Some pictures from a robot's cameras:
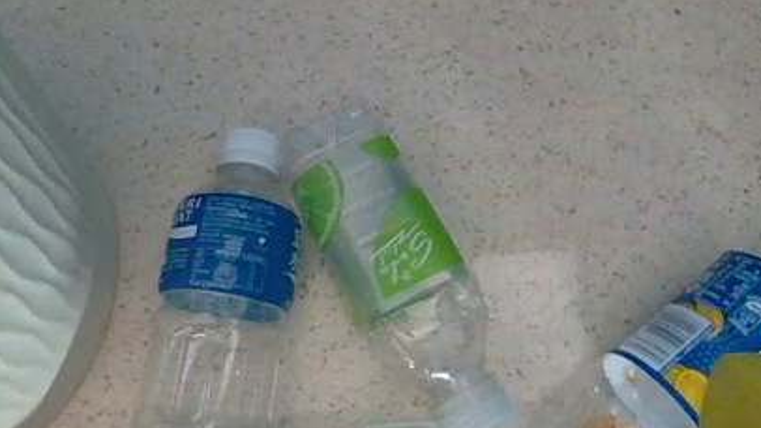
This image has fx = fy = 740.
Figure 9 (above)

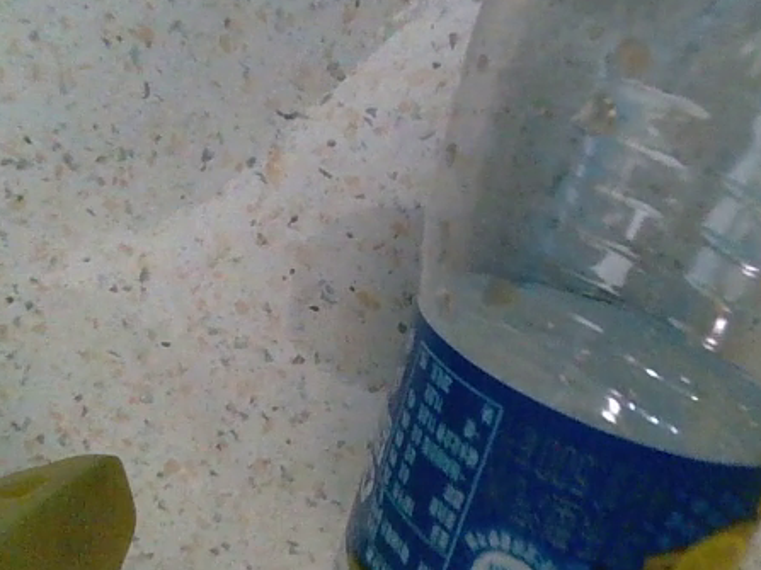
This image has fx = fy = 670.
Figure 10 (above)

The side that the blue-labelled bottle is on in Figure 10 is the right.
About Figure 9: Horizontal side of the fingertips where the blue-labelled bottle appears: left
